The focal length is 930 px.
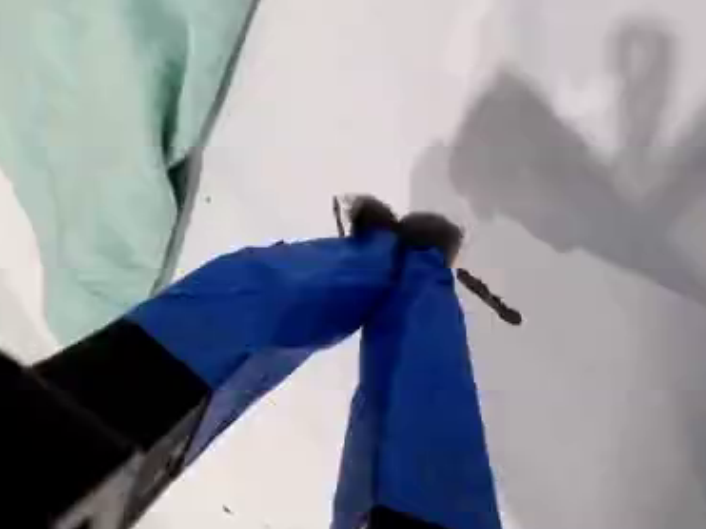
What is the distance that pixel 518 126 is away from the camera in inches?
6.16

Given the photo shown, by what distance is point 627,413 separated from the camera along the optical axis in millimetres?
153

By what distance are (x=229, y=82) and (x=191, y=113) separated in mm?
17

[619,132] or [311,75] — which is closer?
[619,132]

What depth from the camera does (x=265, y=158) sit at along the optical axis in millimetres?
214

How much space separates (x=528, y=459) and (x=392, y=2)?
0.088m

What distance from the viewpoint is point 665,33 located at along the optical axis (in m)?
0.134

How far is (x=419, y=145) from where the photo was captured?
17.5 centimetres

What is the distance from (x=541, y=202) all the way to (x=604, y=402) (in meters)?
0.036

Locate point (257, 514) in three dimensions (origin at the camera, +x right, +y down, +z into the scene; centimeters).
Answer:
(-2.7, 7.1, 25.9)

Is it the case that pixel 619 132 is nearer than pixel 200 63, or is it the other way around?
pixel 619 132

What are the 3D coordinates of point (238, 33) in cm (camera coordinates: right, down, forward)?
(-2.5, -5.1, 21.1)

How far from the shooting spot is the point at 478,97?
162 millimetres

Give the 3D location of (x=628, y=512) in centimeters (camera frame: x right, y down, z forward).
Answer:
(4.8, 4.3, 15.8)

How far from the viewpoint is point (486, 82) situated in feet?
0.525

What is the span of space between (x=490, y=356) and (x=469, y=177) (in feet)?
0.111

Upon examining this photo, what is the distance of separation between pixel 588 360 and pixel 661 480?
23mm

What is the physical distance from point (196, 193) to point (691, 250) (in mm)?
138

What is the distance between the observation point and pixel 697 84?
131 mm

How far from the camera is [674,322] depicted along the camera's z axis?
0.467ft

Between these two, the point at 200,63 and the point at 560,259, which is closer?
the point at 560,259
